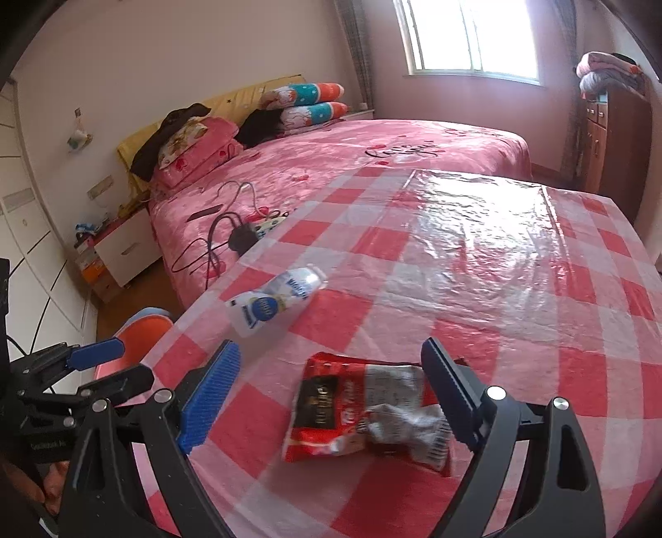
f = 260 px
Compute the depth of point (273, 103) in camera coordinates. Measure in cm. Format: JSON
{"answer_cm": 171.2}
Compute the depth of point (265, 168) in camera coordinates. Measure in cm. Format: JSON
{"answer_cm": 111.2}
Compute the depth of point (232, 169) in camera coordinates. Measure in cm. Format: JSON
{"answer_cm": 131.3}
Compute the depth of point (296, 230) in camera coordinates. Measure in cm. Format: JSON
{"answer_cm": 34.8}
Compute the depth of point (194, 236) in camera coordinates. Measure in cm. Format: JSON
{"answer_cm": 67.2}
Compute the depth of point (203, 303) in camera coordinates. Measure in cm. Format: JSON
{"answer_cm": 26.7}
